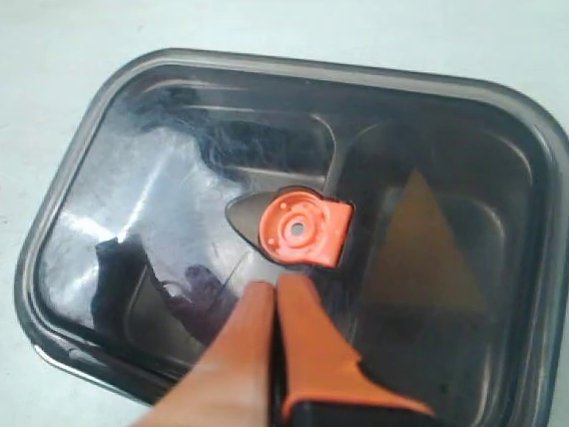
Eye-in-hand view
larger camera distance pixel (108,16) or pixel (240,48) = pixel (108,16)
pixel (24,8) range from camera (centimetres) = 45.3
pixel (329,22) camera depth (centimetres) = 33.1
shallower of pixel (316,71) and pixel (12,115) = pixel (316,71)
